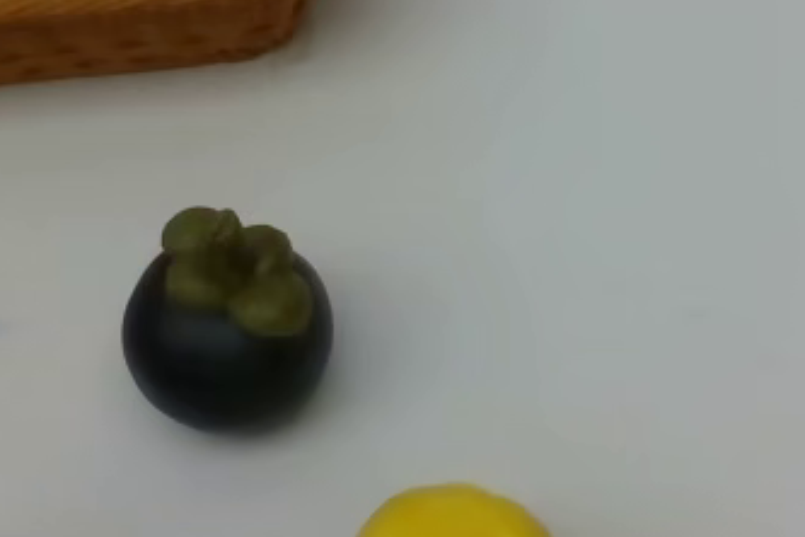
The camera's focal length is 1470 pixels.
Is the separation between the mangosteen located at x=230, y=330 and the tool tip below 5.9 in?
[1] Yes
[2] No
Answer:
2
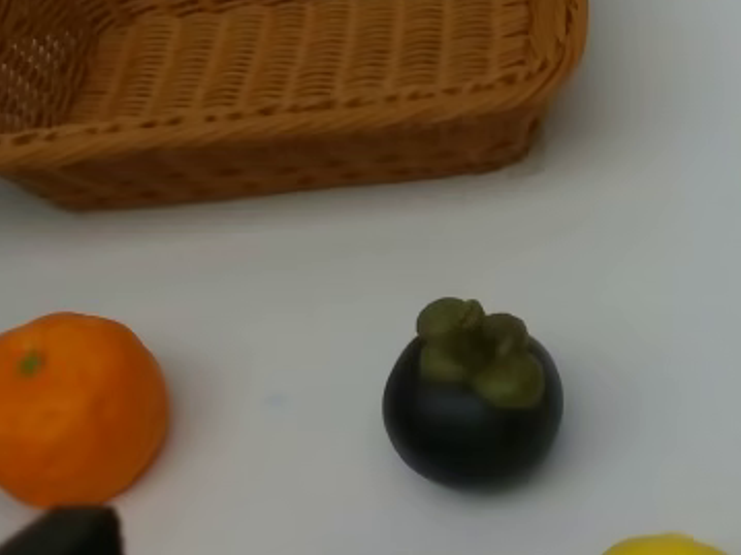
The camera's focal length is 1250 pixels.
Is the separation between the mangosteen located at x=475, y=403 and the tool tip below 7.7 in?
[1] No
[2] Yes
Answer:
1
